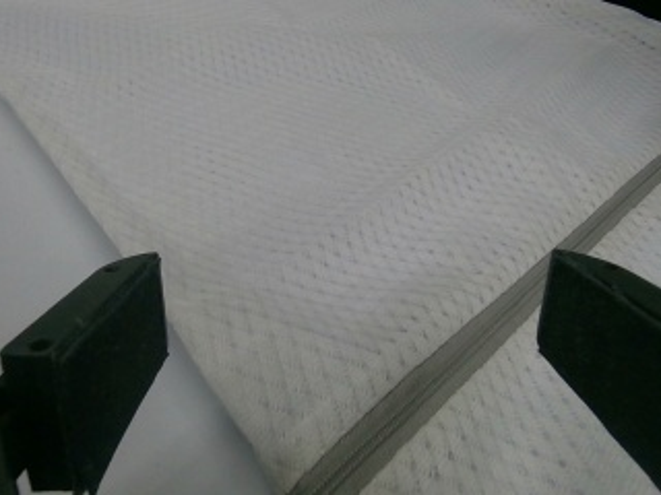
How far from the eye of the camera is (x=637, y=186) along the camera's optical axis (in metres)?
0.208

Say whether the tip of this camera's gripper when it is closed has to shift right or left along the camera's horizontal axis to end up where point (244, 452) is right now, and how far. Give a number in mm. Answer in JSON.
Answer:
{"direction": "left", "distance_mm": 27}

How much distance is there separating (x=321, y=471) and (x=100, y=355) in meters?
0.073

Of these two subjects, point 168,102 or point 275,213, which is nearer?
point 275,213

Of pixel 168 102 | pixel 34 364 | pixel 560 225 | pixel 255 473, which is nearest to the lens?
pixel 34 364

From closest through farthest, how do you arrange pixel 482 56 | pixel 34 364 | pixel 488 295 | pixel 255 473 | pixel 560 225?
pixel 34 364
pixel 255 473
pixel 488 295
pixel 560 225
pixel 482 56

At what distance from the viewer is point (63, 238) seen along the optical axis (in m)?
0.164

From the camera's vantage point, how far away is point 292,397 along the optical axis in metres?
0.133

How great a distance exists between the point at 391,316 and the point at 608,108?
190mm

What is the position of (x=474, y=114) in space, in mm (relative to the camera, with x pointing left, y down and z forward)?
(-74, -69, 237)

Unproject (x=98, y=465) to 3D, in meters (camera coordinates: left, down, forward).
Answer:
(0.037, 0.035, 0.070)

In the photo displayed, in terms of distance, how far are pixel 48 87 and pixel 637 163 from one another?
0.297m

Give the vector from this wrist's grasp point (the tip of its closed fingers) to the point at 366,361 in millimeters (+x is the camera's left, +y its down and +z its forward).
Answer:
(-8, 28, 25)

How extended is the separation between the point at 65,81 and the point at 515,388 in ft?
0.835

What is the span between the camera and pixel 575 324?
0.290 feet

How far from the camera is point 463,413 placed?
0.134m

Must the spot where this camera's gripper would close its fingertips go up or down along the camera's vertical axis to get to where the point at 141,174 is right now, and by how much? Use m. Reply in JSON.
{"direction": "up", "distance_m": 0.039}

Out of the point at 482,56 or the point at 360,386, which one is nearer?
the point at 360,386

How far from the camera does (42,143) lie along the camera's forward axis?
0.198 m

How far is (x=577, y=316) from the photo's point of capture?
88 mm

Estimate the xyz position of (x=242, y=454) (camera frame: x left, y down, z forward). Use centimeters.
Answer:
(2.4, 5.7, 12.2)

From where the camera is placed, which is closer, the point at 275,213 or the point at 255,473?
the point at 255,473

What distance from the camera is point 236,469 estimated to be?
0.390 feet

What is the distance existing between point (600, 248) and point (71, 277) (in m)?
0.201

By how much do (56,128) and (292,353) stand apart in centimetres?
16.2

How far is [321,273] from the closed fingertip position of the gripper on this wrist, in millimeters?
48

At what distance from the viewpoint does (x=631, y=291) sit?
0.079 m
